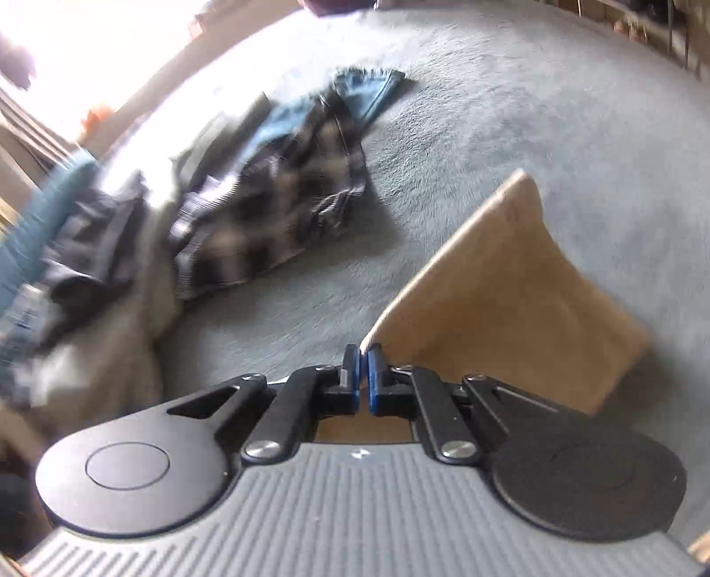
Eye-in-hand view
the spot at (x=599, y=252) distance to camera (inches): 7
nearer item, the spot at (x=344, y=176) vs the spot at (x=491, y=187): spot at (x=491, y=187)
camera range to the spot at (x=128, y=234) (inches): 12
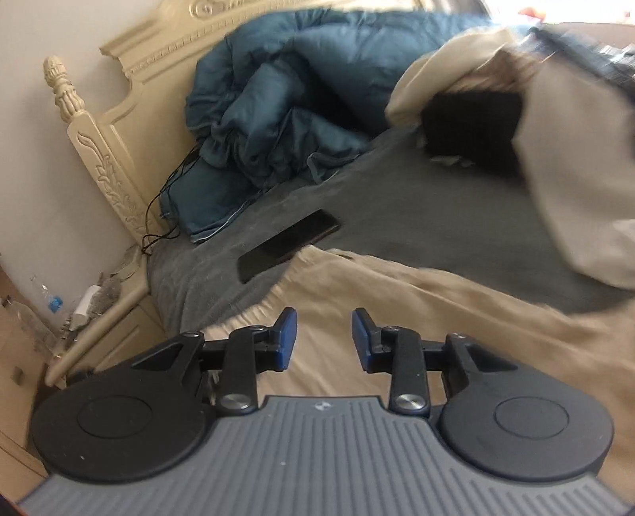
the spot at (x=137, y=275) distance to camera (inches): 27
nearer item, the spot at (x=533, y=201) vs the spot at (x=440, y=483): spot at (x=440, y=483)
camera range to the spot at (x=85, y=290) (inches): 32
